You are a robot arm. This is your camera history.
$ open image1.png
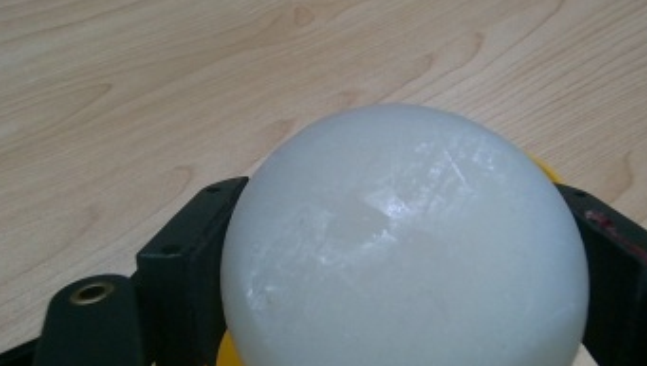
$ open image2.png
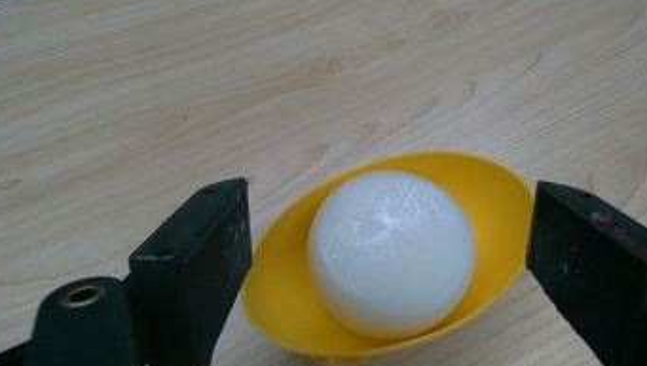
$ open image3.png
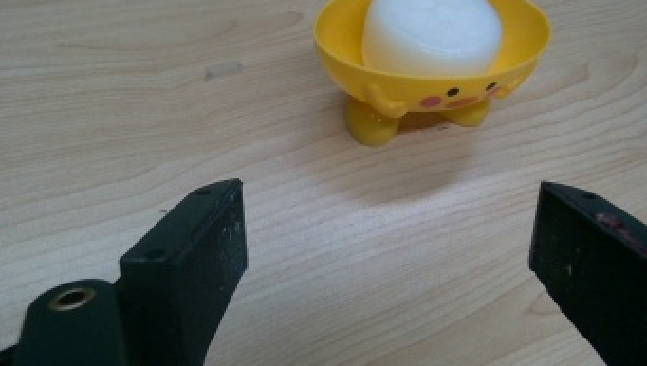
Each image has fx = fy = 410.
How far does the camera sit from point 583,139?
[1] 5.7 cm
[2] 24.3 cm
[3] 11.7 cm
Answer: 2
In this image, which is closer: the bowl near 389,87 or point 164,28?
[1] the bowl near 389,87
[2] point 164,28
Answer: 1
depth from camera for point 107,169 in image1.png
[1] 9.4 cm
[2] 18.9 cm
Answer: 2
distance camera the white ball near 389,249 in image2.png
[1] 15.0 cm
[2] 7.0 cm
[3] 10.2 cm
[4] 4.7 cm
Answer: 1
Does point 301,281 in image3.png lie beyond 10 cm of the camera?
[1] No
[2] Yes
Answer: 2
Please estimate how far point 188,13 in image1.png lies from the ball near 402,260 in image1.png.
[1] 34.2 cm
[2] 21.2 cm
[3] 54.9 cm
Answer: 2
